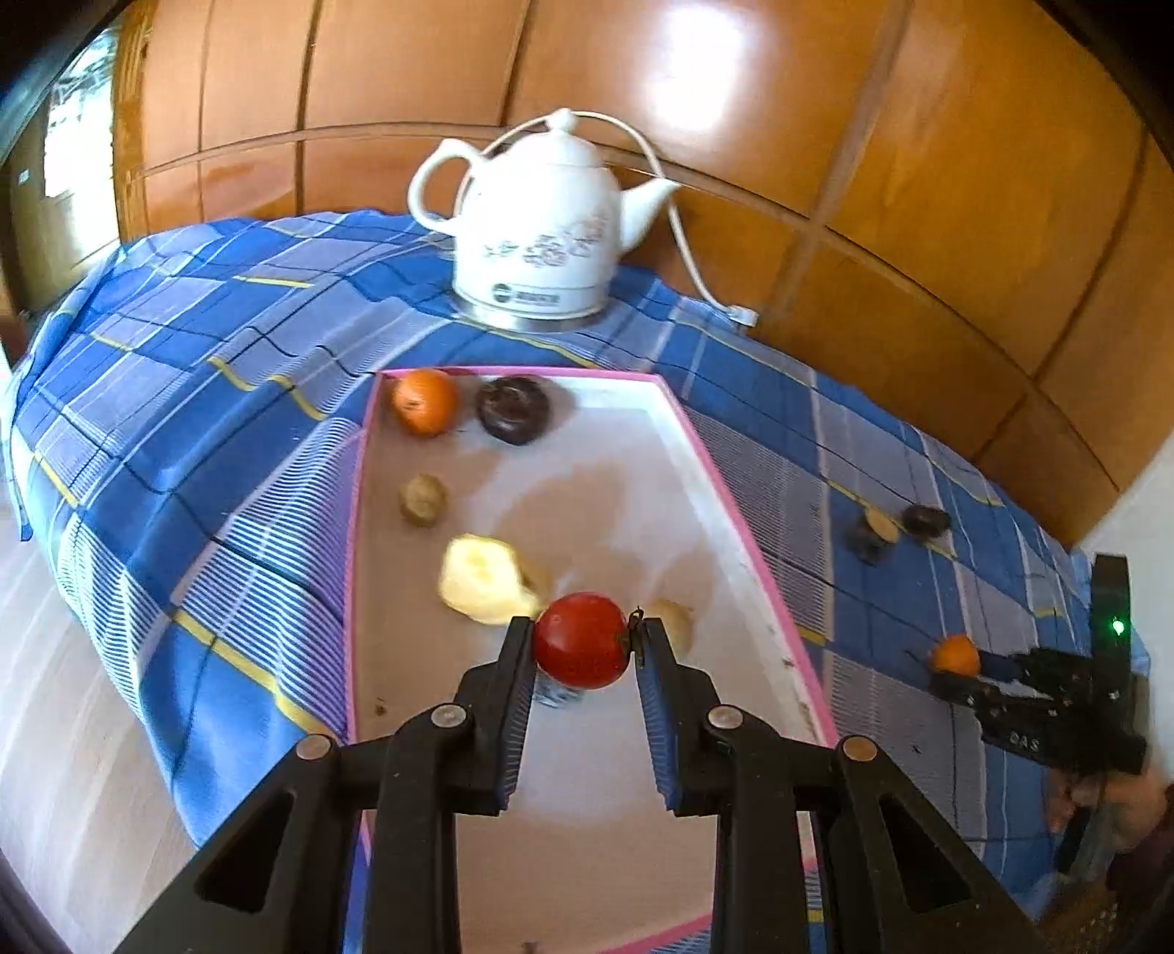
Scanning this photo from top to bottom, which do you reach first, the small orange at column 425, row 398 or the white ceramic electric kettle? The white ceramic electric kettle.
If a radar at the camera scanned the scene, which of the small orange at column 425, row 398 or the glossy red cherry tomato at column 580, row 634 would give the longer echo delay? The small orange.
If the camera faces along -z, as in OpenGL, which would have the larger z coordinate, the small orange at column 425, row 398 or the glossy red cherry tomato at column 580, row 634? The glossy red cherry tomato.
